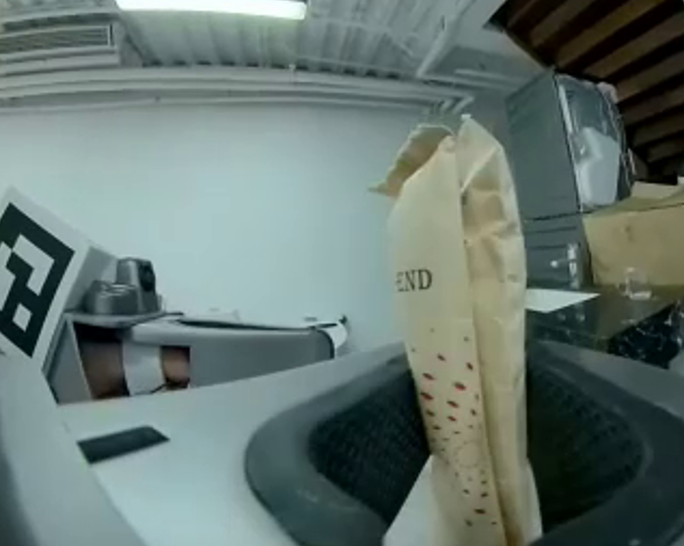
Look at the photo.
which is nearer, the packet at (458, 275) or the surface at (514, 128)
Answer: the packet at (458, 275)
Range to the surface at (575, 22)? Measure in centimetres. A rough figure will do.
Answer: 138 cm
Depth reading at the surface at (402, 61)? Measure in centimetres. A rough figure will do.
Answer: 274 cm
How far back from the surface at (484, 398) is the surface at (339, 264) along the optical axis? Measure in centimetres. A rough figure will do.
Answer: 304 cm
